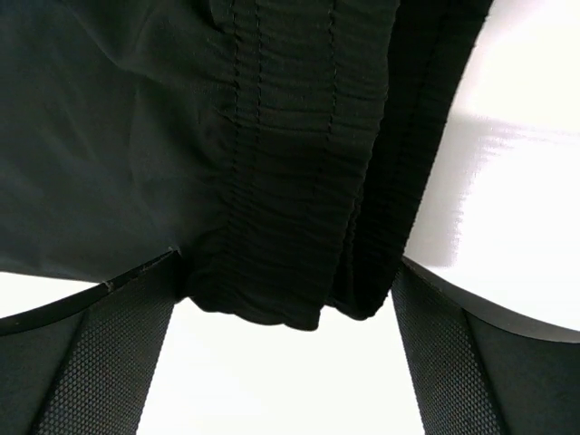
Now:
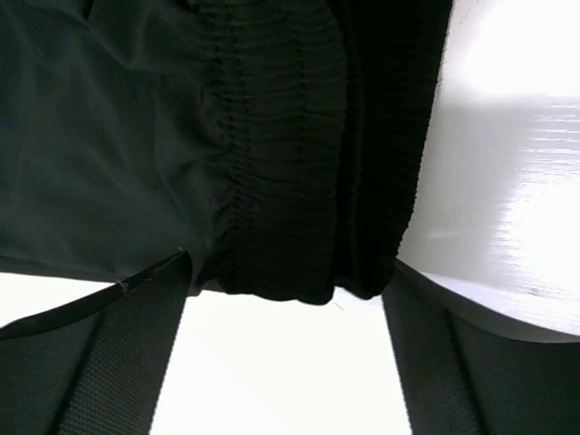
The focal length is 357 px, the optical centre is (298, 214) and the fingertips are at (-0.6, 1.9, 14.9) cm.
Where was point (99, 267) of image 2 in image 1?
[22, 261]
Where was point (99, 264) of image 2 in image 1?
[22, 257]
